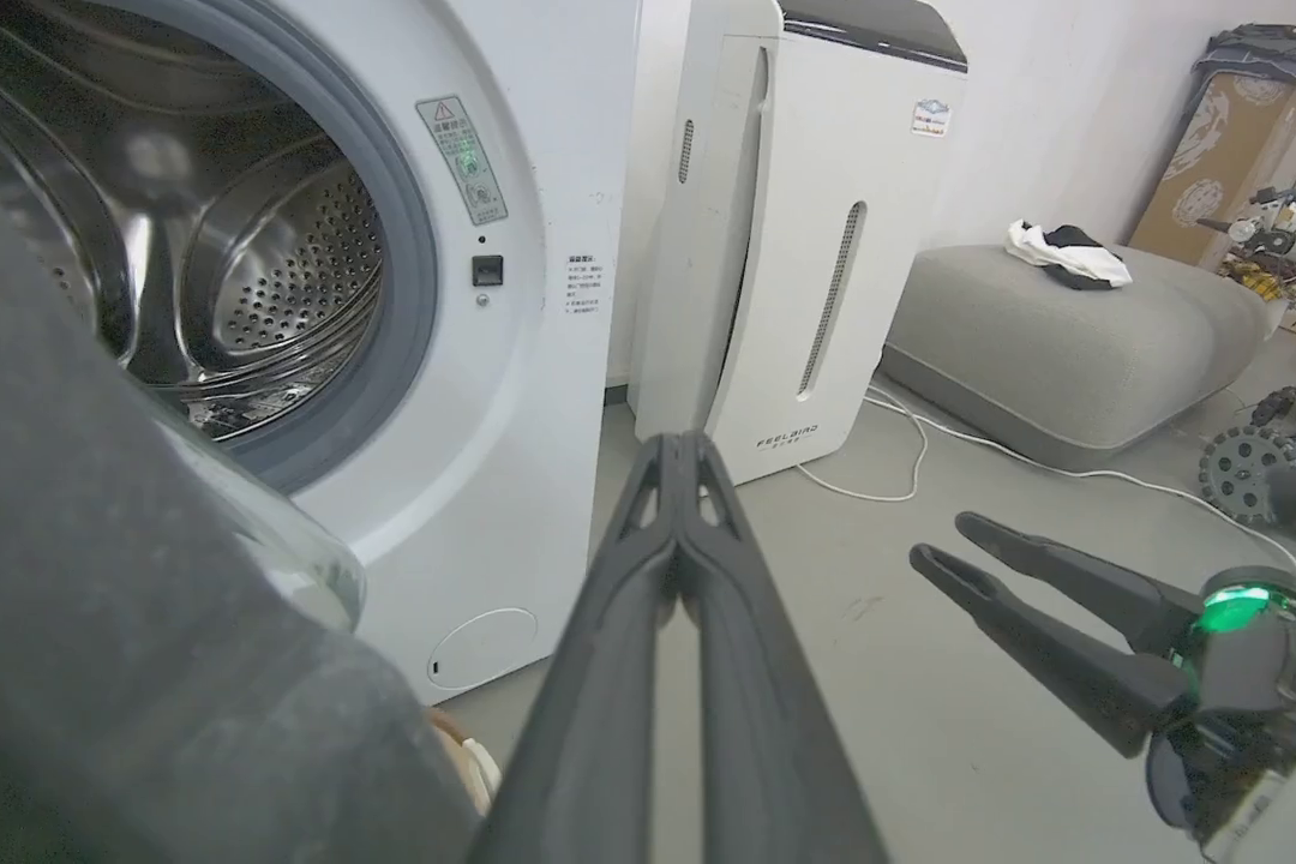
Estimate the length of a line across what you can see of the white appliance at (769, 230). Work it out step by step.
Actual size ≈ 39.1 cm
Edge pixels: (662, 211), (912, 256)
Size in pixels = √((912 - 662)² + (256 - 211)²) = 254 px
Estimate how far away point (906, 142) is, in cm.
78.6
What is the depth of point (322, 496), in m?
0.434
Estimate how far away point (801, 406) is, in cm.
99.2
